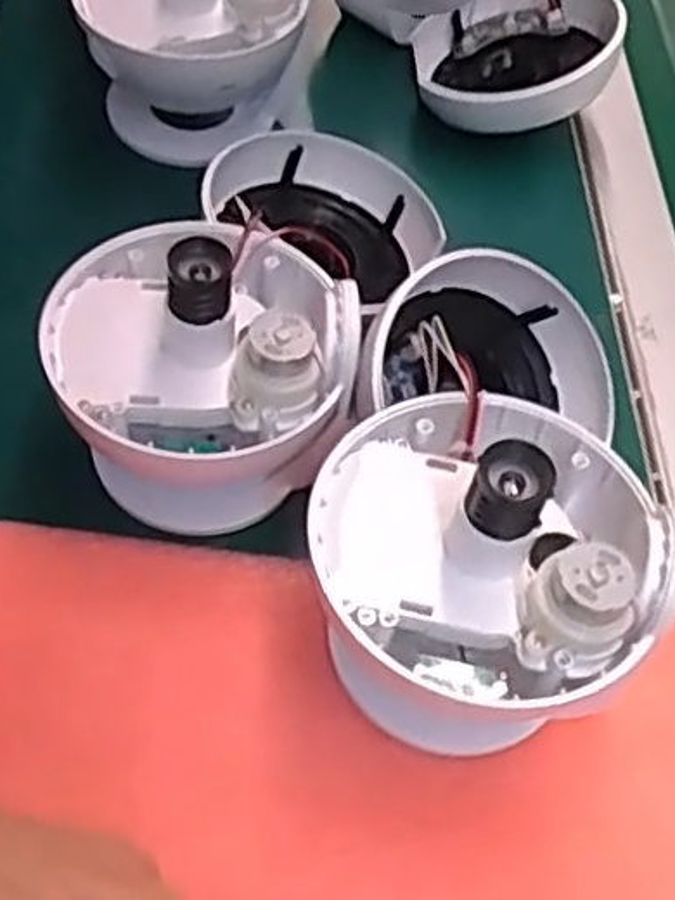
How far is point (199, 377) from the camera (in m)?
0.368
